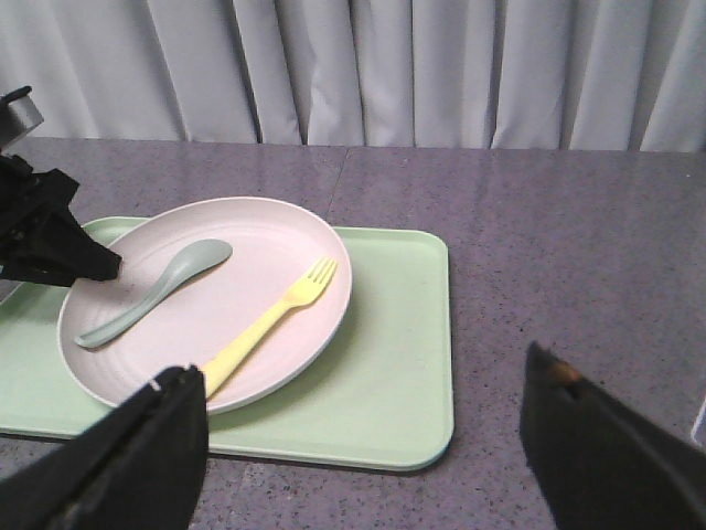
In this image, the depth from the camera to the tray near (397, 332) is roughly 42.7 centimeters.
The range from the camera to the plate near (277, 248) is 50.9 centimeters.
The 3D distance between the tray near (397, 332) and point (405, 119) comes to 38.0 centimeters.
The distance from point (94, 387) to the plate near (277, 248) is 19.8 centimeters.
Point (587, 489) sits 8.7 centimeters from the camera.
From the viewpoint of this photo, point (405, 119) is 72.1 centimeters away.
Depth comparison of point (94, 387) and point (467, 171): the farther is point (467, 171).
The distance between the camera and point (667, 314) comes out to 44.4 centimeters.
